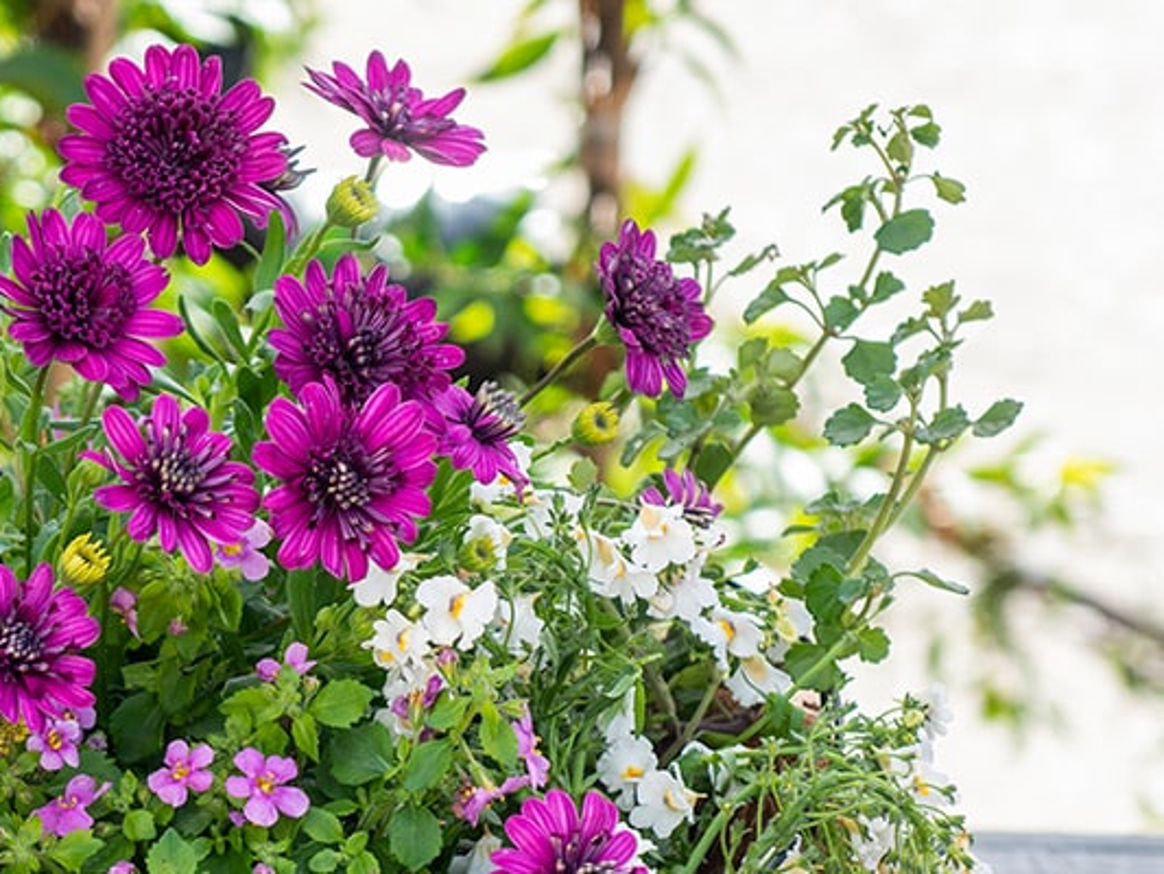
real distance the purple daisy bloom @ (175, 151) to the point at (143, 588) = 0.12 metres
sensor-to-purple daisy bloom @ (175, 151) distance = 0.95 metres
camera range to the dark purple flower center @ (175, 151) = 0.95 metres
